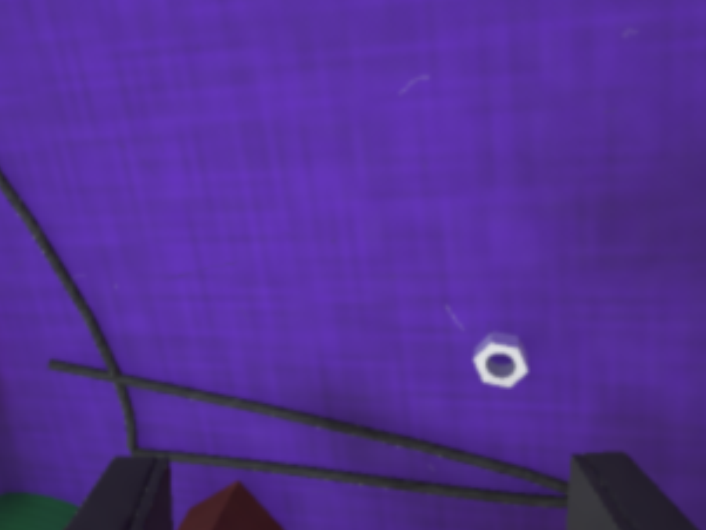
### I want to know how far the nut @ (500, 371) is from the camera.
22.2cm.

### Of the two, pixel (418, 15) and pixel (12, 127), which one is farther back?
Pixel (12, 127).

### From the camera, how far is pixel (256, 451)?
26.1cm.

